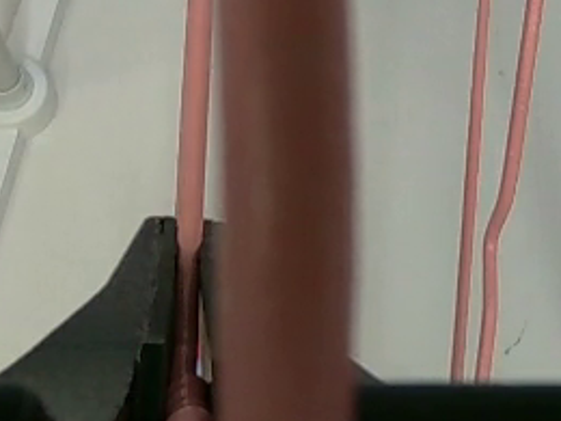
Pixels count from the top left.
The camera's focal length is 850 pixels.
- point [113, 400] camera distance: 74 mm
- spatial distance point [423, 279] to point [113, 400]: 510 mm
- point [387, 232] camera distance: 581 mm
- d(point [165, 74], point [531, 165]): 266 mm
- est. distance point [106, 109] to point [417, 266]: 243 mm
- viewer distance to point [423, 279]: 571 mm
